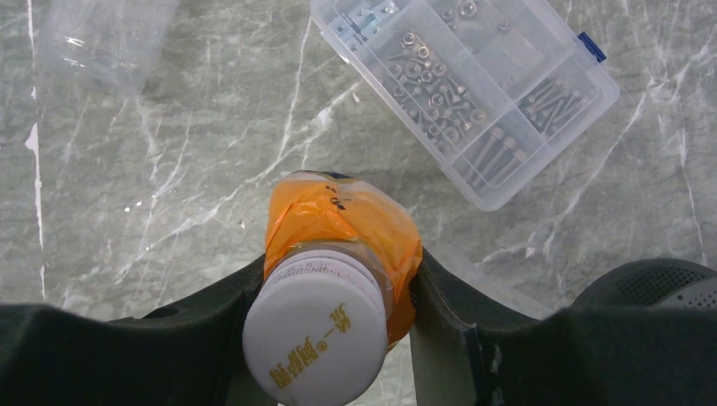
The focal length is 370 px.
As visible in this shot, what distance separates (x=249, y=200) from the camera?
11.82 inches

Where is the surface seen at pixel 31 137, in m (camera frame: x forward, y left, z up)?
(0.292, 0.268, 0.051)

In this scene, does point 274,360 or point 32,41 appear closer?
point 274,360

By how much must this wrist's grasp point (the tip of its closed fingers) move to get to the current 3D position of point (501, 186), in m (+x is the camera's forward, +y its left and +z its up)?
(0.118, -0.106, 0.029)

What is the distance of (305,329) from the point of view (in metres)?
0.080

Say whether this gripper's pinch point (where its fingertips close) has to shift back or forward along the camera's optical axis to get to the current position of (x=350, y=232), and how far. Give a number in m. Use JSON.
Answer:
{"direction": "back", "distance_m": 0.041}

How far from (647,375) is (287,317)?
65mm

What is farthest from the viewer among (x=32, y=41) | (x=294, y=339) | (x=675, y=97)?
(x=675, y=97)

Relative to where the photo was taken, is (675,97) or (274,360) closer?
(274,360)

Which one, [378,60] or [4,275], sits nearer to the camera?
[378,60]

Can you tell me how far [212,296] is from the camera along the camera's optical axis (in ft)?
0.287

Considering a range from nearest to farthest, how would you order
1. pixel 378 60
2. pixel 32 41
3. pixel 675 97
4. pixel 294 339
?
pixel 294 339 → pixel 378 60 → pixel 32 41 → pixel 675 97

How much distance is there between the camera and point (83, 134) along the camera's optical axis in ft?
0.963

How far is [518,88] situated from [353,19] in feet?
0.427

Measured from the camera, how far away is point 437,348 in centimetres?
7.6

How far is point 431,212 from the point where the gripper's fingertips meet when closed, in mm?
169

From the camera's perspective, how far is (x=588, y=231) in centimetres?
31.3

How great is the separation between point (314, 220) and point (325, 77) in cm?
21.9

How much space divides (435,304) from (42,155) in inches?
13.85

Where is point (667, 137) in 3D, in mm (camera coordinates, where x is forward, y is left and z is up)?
(314, -262, 55)

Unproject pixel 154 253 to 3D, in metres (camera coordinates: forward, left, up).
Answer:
(0.298, 0.172, -0.043)

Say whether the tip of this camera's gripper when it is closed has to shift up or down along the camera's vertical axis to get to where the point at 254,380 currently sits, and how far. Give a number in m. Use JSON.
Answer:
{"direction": "down", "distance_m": 0.025}

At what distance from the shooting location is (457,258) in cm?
30.8

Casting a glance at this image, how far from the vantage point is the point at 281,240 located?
113 millimetres

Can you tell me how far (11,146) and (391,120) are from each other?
0.307 m

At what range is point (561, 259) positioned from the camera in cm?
31.2

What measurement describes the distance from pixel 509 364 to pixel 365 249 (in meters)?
0.062
